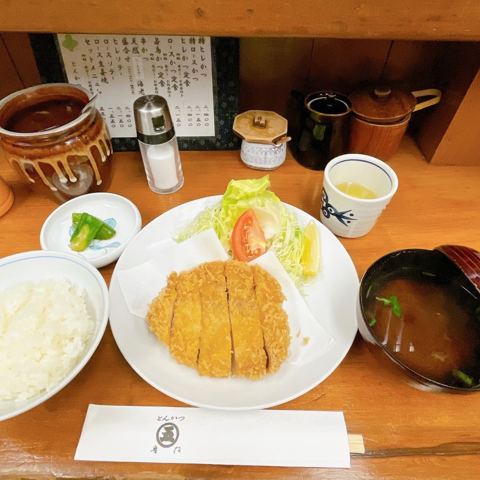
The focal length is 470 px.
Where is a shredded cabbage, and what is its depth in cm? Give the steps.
Position in the image: (243, 202)
Endpoints: (207, 207), (304, 244)
Size in the image = sqrt((304 - 207)^2 + (244 - 207)^2) = 104 px
Physical size: about 12.2 cm
Distance from the camera = focal length * physical size / size in the image = 470 * 12.2 / 104 = 55.1 cm
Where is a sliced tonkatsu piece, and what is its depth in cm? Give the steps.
Position in the image: (245, 322)
Endpoints: (236, 260), (252, 379)
Size in the image = sqrt((252 - 236)^2 + (379 - 260)^2) = 120 px
Physical size: about 11.8 cm
Distance from the camera = focal length * physical size / size in the image = 470 * 11.8 / 120 = 46.2 cm
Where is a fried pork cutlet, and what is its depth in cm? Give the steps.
Position in the image: (222, 319)
Endpoints: (152, 302), (289, 338)
Size in the image = sqrt((289 - 152)^2 + (338 - 302)^2) = 142 px
Physical size: about 14.0 cm
Distance from the camera = focal length * physical size / size in the image = 470 * 14.0 / 142 = 46.3 cm
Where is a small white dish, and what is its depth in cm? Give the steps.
Position in the image: (100, 210)
Endpoints: (40, 234), (140, 220)
Size in the image = sqrt((140 - 40)^2 + (234 - 220)^2) = 101 px
Physical size: about 12.2 cm
Distance from the camera = focal length * physical size / size in the image = 470 * 12.2 / 101 = 56.8 cm
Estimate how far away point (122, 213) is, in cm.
57.4
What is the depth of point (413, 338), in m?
0.428
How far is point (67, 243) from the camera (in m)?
0.544
